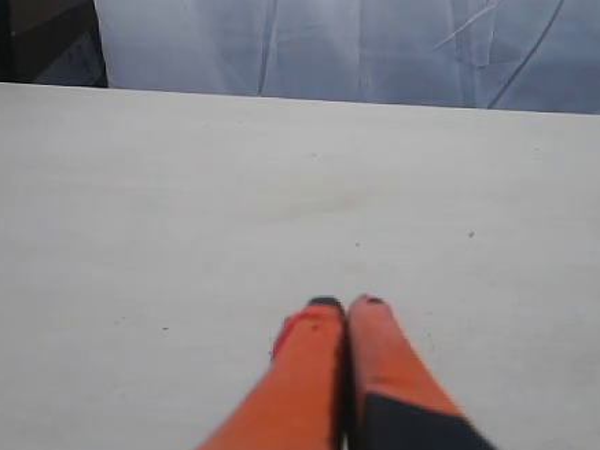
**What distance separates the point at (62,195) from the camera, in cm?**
53.8 cm

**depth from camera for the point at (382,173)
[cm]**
56.7 cm

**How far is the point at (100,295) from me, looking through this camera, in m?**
0.438 m

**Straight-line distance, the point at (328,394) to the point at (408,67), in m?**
0.757 m

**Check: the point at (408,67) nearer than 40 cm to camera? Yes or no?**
no

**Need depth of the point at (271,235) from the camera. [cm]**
49.1 cm

